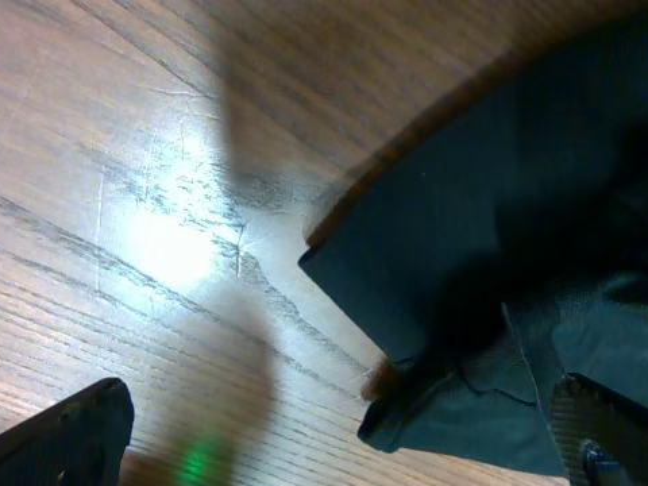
Operator: Ranking the point at <627, 134> and the point at <363, 335> by distance from the camera, which comes out farther?
A. the point at <627, 134>
B. the point at <363, 335>
Robot: B.
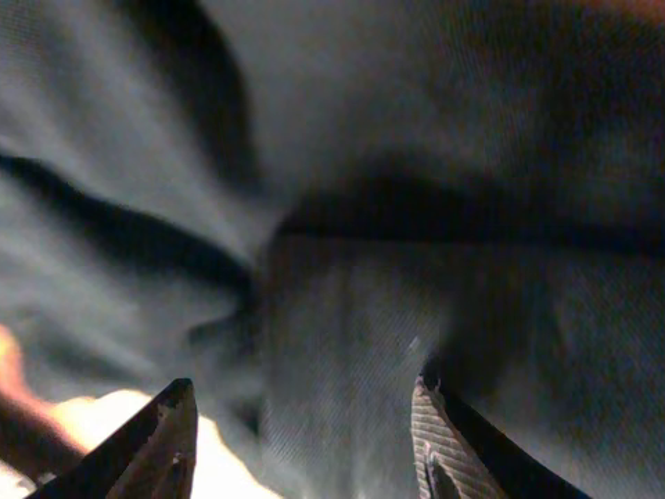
Operator: Ranking the point at <60, 336> and the point at <344, 142> by distance from the camera, which comes out farther?
A. the point at <60, 336>
B. the point at <344, 142>
Robot: A.
